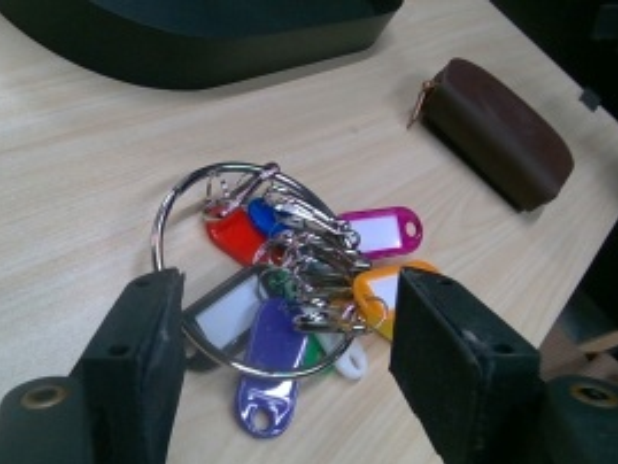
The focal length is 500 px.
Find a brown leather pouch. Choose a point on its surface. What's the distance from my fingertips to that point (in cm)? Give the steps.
Where the fingertips would meet: pixel (284, 308), depth ≈ 11.4 cm
Brown leather pouch: pixel (485, 122), depth ≈ 30.0 cm
Ahead = object depth − fingertip depth = 30.0 − 11.4 = 18.6 cm
Right of the fingertips ≈ 13.8 cm
Down from the fingertips ≈ -10.0 cm
Total distance = √(ahead² + right² + down²) = √(18.6² + 13.8² + (-10.0)²) = 25.2 cm
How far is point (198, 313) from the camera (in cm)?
16.3
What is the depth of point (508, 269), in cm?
27.9
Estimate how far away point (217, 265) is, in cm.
19.0
